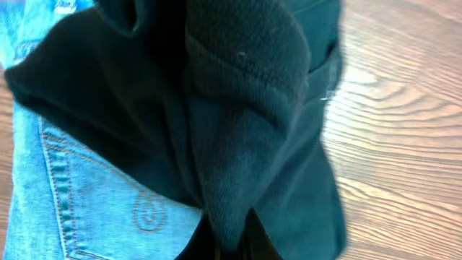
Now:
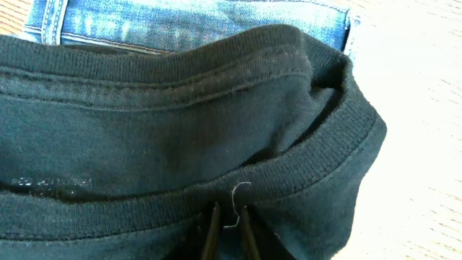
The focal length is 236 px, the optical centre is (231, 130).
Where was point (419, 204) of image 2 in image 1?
[347, 106]
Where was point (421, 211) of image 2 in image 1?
[349, 111]
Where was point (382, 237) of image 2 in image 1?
[328, 135]
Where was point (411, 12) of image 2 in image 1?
out of view
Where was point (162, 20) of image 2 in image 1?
out of view
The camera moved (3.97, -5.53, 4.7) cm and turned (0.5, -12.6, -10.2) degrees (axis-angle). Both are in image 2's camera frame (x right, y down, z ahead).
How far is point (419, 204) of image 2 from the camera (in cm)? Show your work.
In image 1: (347, 106)
Lens distortion: small
Without the rotation = (347, 106) rotated by (-0.5, 12.6, 10.2) degrees = (423, 134)
Disparity in y = 134 - 204 = -70 px
Pixels from centre = 134 - 130 = 4 px
Depth = (focal length × move down - pixels from centre × move ahead) / disparity = (236 × (-5.53) - 4 × 4.7) / (-70) = (-1305.08 - 18.8) / (-70) = -1323.88 / (-70) = 18.9 cm
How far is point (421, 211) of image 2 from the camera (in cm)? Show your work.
In image 1: (349, 111)
Lens distortion: small
Without the rotation = (349, 111) rotated by (-0.5, 12.6, 10.2) degrees = (425, 140)
Disparity in y = 140 - 211 = -71 px
Pixels from centre = 140 - 130 = 10 px
Depth = (focal length × move down - pixels from centre × move ahead) / disparity = (236 × (-5.53) - 10 × 4.7) / (-71) = (-1305.08 - 47) / (-71) = -1352.08 / (-71) = 19.0 cm
